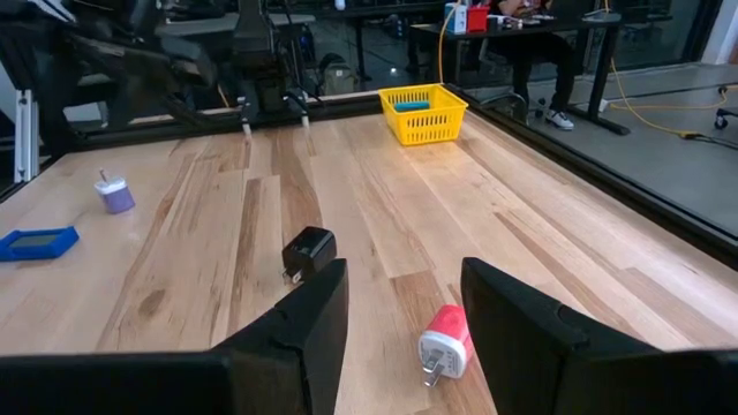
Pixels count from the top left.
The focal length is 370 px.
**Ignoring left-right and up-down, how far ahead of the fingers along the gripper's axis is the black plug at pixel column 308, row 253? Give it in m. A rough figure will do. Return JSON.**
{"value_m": 0.18}

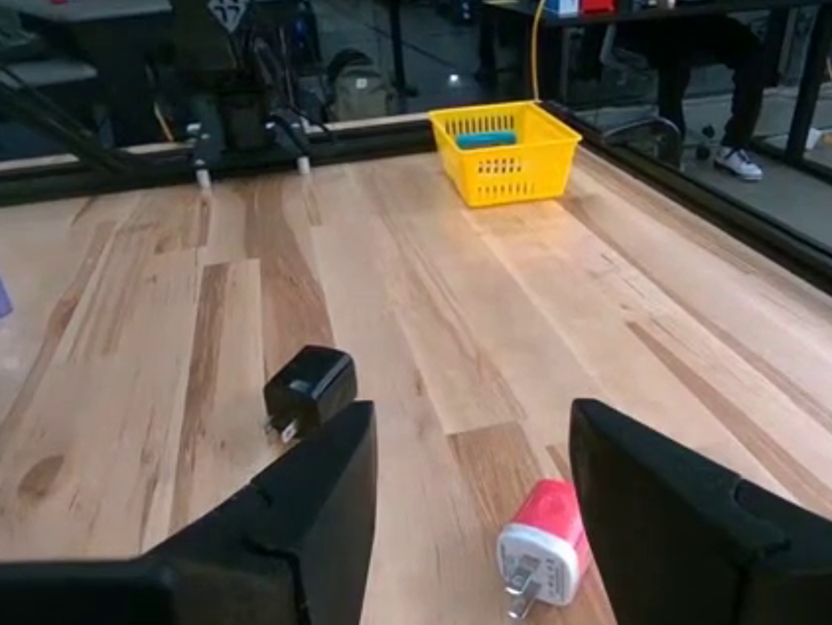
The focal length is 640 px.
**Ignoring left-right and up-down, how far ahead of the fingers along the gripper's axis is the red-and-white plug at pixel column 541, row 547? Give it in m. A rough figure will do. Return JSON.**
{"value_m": 0.08}

